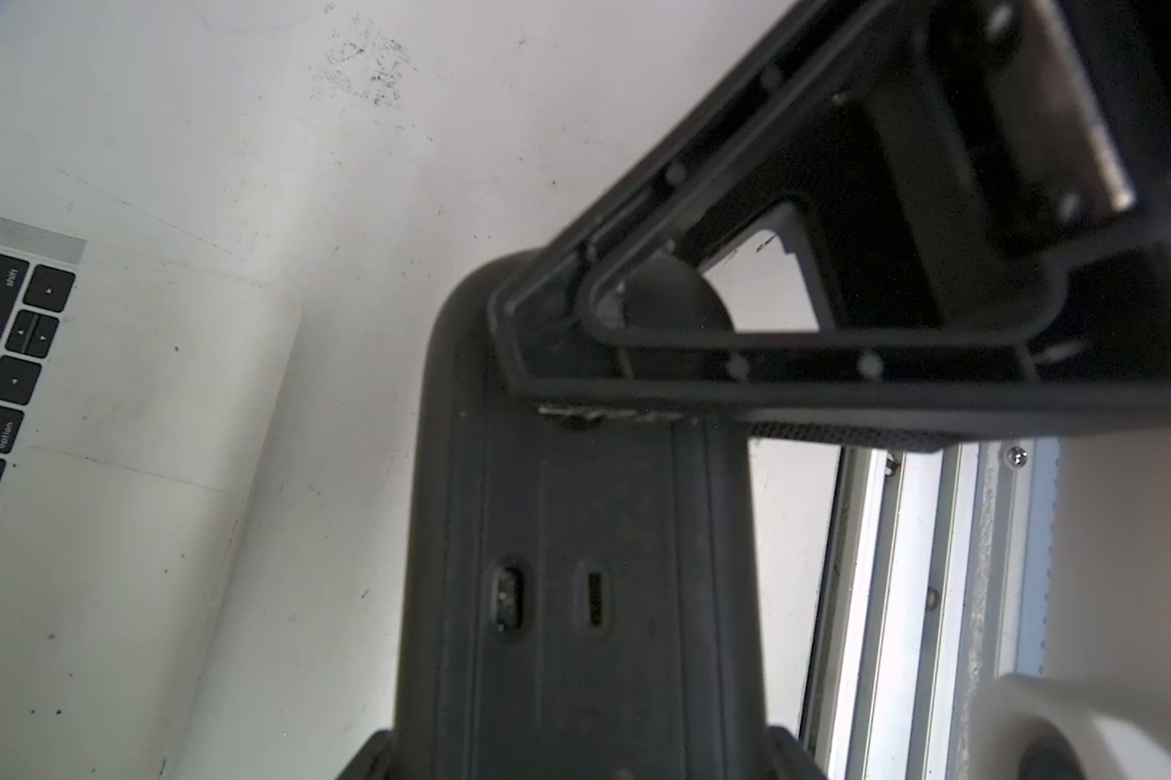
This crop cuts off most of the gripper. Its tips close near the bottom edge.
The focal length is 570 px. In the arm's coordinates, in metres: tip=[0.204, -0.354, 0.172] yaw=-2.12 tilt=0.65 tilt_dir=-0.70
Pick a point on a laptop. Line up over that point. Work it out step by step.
Laptop: at (31, 385)
Where the gripper would land: (587, 754)
Offset right in the image ≈ -0.209 m
Offset up in the image ≈ 0.091 m
Image right, in the arm's axes = (cos(yaw), sin(yaw)) = (cos(-2.12), sin(-2.12)) = (-0.522, -0.853)
Image up, in the arm's axes = (-sin(yaw), cos(yaw)) = (0.853, -0.522)
Move = offset right × image right + offset up × image up = -0.209 × (-0.522, -0.853) + 0.091 × (0.853, -0.522) = (0.187, 0.131) m
New position = tip + move = (0.204, -0.354) + (0.187, 0.131) = (0.391, -0.223) m
Length of the move = √(0.187² + 0.131²) = 0.228 m
Already lined up (within 0.02 m)? 0.228 ≥ 0.02, so no
